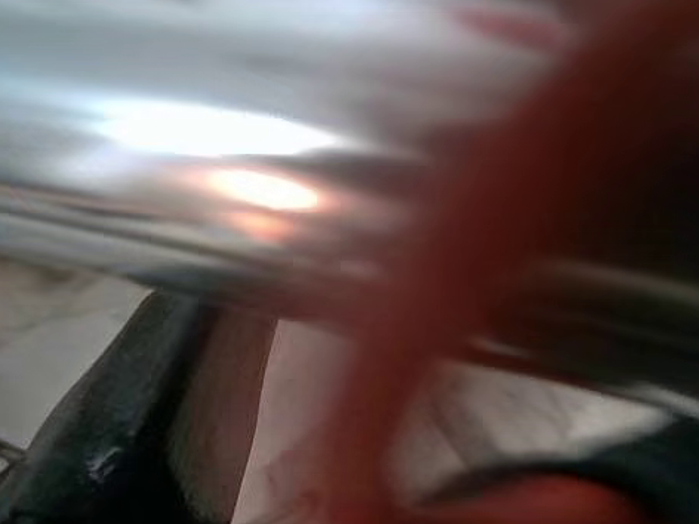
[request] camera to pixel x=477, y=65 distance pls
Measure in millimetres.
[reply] 62 millimetres
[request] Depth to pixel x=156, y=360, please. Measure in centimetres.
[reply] 6.6 centimetres
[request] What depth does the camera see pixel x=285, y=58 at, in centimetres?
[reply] 7.4 centimetres
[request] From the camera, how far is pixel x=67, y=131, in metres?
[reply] 0.073 metres
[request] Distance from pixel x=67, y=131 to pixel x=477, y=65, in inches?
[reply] 1.9 inches
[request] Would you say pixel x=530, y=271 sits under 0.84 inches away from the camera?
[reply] nope
